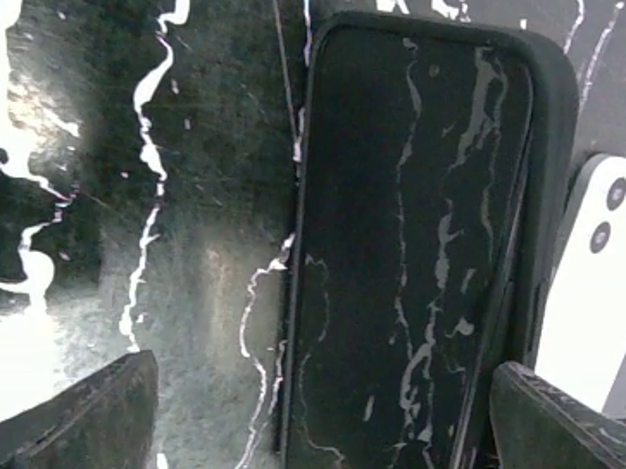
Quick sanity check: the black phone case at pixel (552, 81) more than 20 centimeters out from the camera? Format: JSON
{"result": false}
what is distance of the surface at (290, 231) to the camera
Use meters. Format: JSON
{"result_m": 0.195}
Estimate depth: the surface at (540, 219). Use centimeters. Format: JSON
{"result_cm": 13.0}
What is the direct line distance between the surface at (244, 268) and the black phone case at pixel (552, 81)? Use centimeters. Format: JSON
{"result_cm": 10.0}
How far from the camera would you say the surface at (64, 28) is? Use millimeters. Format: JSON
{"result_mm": 148}
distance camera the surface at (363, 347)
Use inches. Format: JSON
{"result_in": 6.7}
